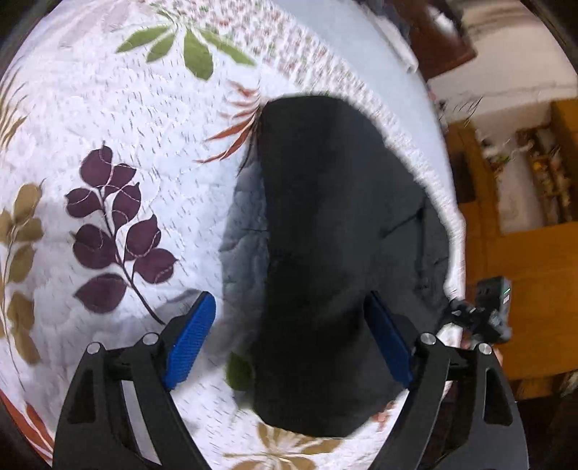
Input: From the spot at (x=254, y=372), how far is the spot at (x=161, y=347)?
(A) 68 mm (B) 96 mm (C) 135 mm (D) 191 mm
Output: (B) 96 mm
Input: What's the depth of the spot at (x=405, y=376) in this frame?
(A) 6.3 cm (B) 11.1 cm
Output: (A) 6.3 cm
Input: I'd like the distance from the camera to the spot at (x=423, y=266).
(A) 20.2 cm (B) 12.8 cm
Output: (A) 20.2 cm
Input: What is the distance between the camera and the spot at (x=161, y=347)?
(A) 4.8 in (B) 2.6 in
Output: (B) 2.6 in
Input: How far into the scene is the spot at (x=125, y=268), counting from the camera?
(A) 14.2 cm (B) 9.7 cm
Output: (B) 9.7 cm
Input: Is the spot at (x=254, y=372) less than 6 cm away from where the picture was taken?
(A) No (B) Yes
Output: (A) No
